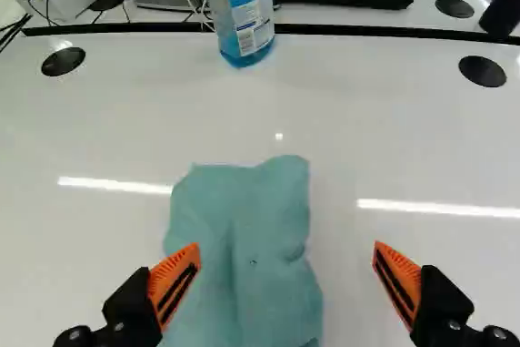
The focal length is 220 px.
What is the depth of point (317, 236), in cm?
27.8
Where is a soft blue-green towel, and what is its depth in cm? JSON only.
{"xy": [240, 343], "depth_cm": 20.7}
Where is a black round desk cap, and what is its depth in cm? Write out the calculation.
Location: (478, 68)
Opposite edges: (459, 62), (506, 80)
Span in the image = sqrt((506 - 459)^2 + (80 - 62)^2) = 50 px
Real span: about 9.1 cm
Distance from the camera = focal length * real span / span in the image = 220 * 9.1 / 50 = 40.0 cm
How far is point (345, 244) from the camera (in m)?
0.273
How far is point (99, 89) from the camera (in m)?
0.391
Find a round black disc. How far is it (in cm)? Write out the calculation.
Location: (452, 6)
Opposite edges: (437, 0), (472, 14)
Span in the image = sqrt((472 - 437)^2 + (14 - 0)^2) = 38 px
Real span: about 8.7 cm
Distance from the camera = focal length * real span / span in the image = 220 * 8.7 / 38 = 50.4 cm
